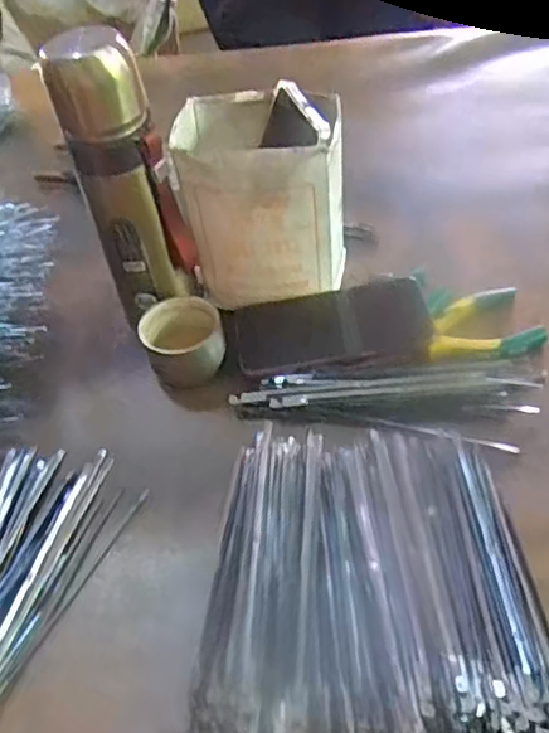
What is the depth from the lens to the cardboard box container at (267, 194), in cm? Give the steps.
Edges: (255, 90), (255, 304)
Physical size across the line of sight ≈ 17.6 cm
Apparent size = 304 - 90 = 214 px
Focal length ≈ 720 px
Depth = focal length · physical size / apparent size = 720 · 17.6 / 214 = 59.2 cm
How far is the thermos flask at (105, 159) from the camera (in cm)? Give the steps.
Edges: (75, 28), (171, 298)
Physical size across the line of sight ≈ 21.3 cm
Apparent size = √((171 - 75)² + (298 - 28)²) = 287 px
Depth = focal length · physical size / apparent size = 720 · 21.3 / 287 = 53.4 cm
